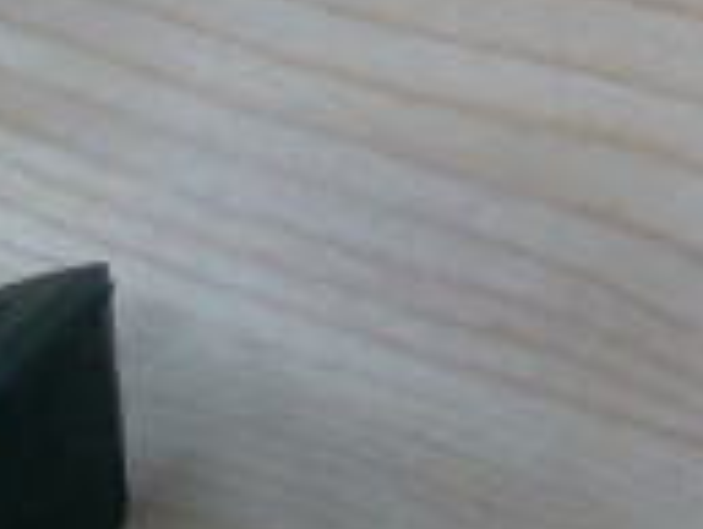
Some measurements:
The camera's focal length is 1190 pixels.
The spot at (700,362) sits 10.5 cm from the camera.
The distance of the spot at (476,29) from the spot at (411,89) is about 1.0 cm.
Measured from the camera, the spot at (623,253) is 11.1 cm away.
